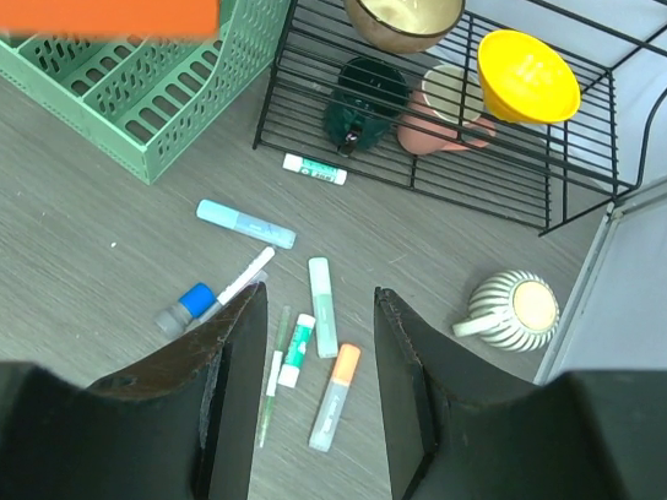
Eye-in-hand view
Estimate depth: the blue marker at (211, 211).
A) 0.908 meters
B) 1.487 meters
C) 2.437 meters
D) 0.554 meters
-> D
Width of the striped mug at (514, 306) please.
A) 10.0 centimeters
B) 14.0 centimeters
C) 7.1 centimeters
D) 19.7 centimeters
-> A
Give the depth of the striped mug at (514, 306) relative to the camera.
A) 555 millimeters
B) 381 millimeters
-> A
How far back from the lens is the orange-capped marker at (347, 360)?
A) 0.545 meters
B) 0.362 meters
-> A
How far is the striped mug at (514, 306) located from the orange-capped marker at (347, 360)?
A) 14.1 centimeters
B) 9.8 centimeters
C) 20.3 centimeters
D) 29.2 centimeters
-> C
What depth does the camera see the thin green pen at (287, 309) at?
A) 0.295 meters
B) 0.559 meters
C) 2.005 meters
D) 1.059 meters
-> B
